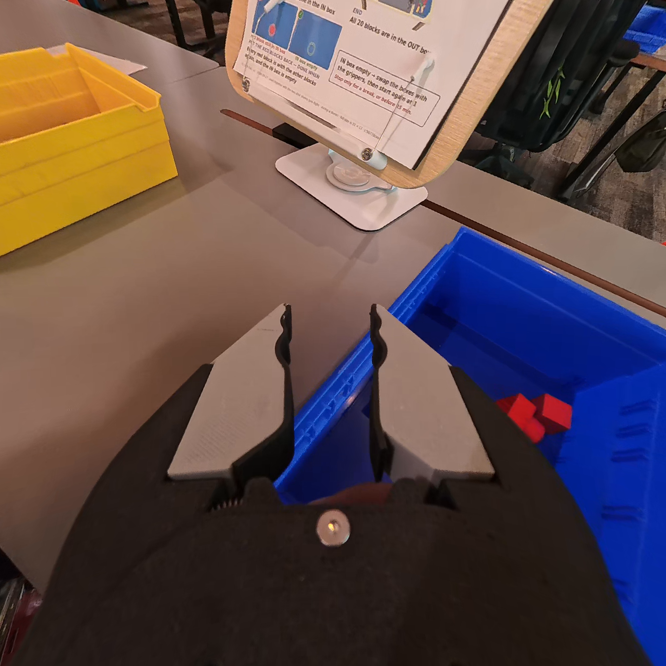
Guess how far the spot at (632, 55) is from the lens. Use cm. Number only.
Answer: 119.2
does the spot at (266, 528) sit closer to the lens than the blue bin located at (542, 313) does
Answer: Yes
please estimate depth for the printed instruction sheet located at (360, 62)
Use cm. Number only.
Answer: 28.9
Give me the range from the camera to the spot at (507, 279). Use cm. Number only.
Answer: 27.7
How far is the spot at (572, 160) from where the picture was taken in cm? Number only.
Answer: 221.8
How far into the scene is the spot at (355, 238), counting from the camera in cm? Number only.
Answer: 40.4
